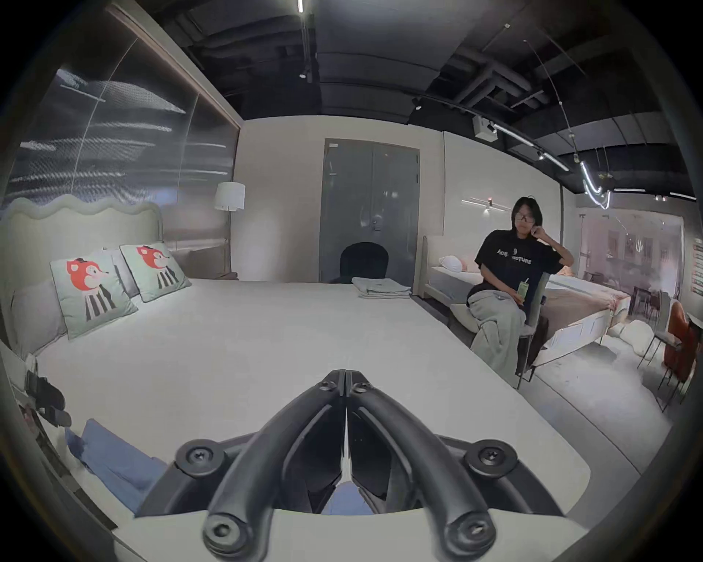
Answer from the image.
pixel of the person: (509, 289)
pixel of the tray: Not in this picture.
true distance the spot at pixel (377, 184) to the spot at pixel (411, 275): 149 cm.
